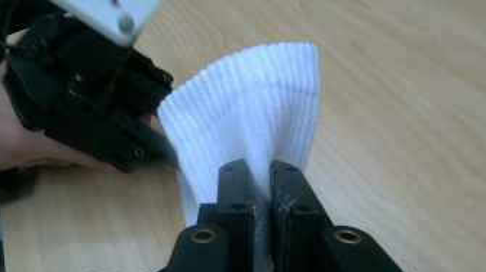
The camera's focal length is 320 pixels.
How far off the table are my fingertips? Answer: 103 mm
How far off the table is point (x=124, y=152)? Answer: 68 mm
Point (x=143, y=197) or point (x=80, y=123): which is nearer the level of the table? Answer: Point (x=143, y=197)
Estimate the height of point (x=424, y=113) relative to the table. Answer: 0 mm
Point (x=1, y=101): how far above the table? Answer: 87 mm
